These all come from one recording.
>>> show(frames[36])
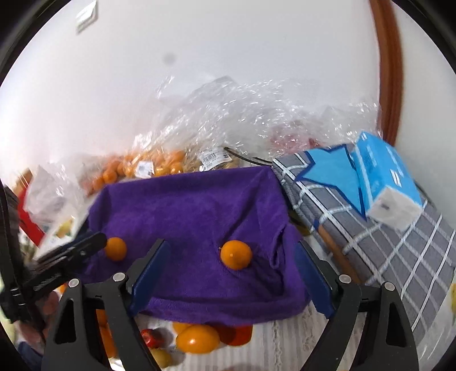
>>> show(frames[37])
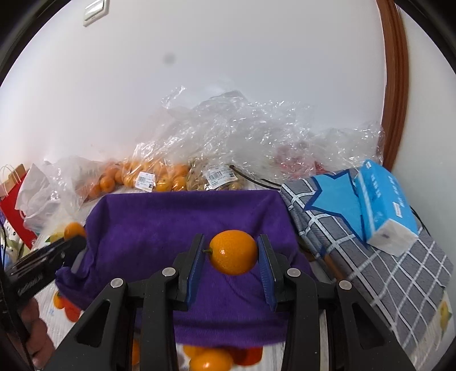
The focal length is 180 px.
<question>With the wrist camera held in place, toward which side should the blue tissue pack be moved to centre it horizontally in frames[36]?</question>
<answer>left</answer>
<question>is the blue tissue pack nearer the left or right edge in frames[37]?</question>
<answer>right</answer>
